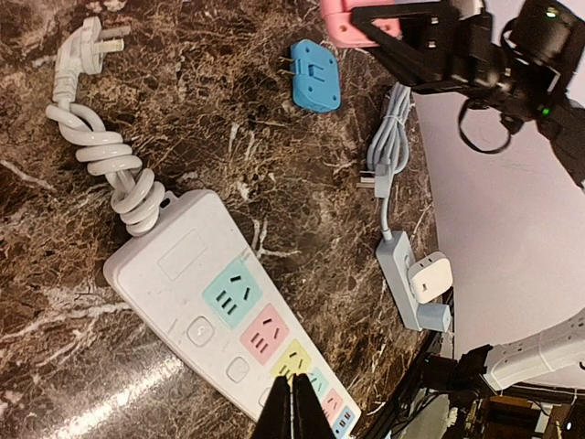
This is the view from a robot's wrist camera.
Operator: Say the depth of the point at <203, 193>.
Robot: 0.174 m
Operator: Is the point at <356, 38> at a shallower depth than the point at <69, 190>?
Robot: Nope
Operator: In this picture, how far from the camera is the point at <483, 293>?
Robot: 0.589 m
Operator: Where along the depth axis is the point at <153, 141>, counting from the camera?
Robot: 0.179 m
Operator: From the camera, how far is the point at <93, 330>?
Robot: 0.151 m
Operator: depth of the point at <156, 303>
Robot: 0.151 m
